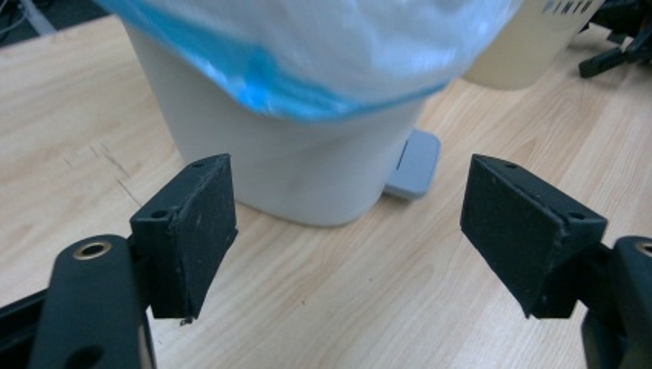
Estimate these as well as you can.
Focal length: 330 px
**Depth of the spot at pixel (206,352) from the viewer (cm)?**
It's 20.1 cm away.

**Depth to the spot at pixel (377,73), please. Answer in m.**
Somewhere near 0.116 m.

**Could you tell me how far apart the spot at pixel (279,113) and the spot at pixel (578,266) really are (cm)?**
Roughly 10.0 cm in a straight line.

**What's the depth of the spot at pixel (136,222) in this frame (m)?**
0.067 m or so.

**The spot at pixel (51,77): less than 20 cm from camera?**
No

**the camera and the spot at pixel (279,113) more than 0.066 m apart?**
Yes

